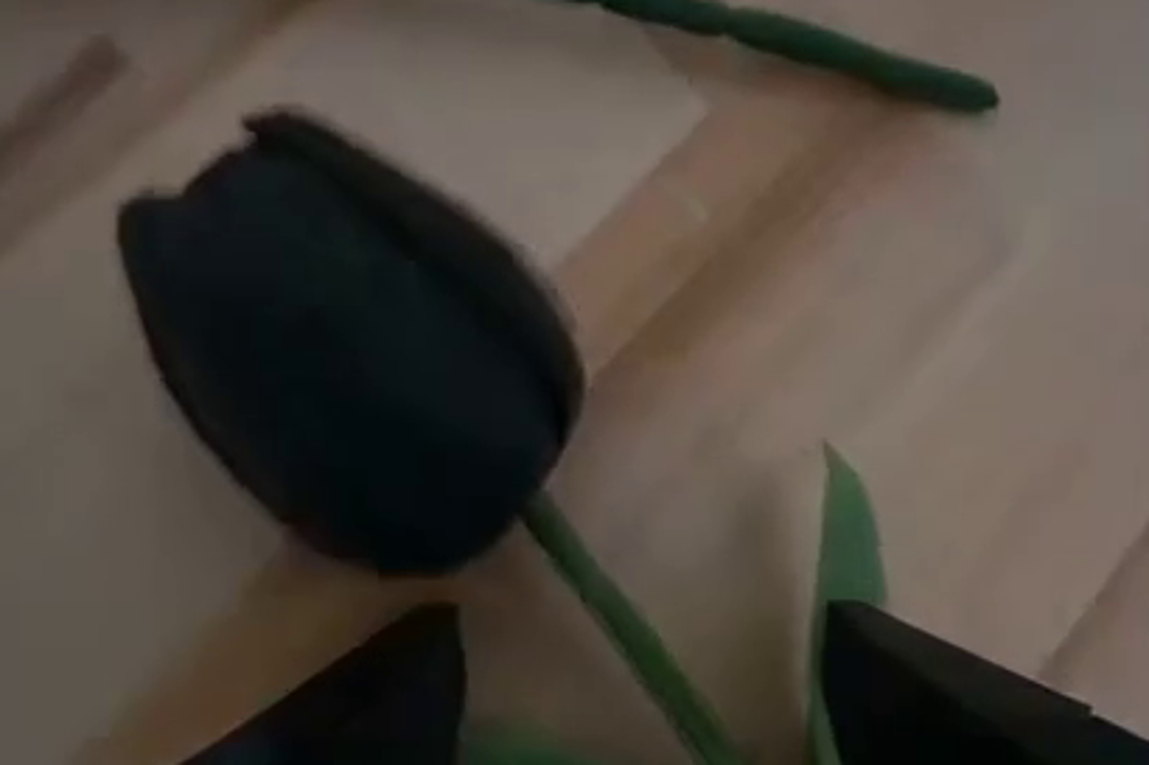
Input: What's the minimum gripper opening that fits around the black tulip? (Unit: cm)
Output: about 4.2 cm
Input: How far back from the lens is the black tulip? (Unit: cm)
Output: about 8.2 cm
